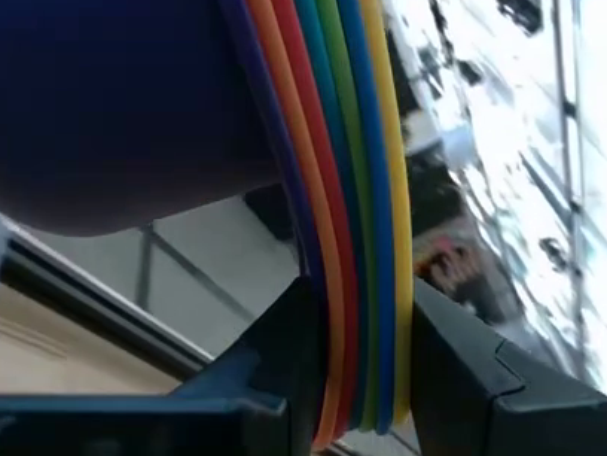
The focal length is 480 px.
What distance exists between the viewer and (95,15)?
0.243ft

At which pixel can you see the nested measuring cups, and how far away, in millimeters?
[139,79], 78 millimeters

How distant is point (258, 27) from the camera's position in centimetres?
7.2

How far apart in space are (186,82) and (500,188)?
4.675 metres

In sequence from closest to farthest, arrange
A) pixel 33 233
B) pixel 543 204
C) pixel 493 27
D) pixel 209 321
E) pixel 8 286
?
pixel 8 286 → pixel 33 233 → pixel 209 321 → pixel 493 27 → pixel 543 204

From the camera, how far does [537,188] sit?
412.4 centimetres

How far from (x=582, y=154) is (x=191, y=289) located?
2.961 metres

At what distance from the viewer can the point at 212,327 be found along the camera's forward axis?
2233 mm

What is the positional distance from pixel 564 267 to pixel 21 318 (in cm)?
459.5

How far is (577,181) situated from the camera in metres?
3.605

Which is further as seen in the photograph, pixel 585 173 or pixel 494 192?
pixel 494 192

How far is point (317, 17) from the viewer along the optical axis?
0.237ft

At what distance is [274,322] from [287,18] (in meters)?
0.048

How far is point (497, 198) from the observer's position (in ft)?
14.499

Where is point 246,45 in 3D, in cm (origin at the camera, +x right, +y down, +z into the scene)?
(-0.9, -2.8, 7.3)

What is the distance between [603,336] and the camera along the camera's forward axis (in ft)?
13.091

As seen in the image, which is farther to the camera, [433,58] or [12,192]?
[433,58]

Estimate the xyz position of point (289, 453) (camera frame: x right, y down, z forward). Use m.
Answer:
(-0.002, 0.031, 0.066)
